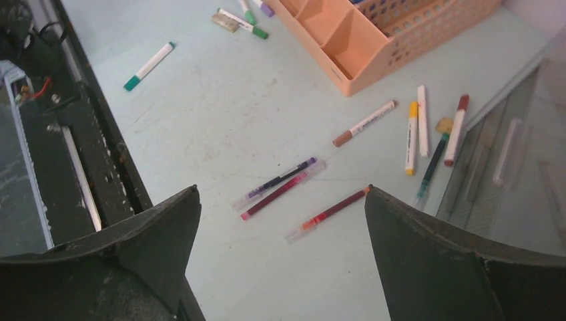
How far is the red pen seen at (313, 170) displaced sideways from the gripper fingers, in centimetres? Right: 4 centimetres.
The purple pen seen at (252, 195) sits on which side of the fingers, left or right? Left.
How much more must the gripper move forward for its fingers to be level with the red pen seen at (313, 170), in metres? About 0.18 metres.
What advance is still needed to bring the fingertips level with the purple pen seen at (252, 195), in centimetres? About 14 centimetres.
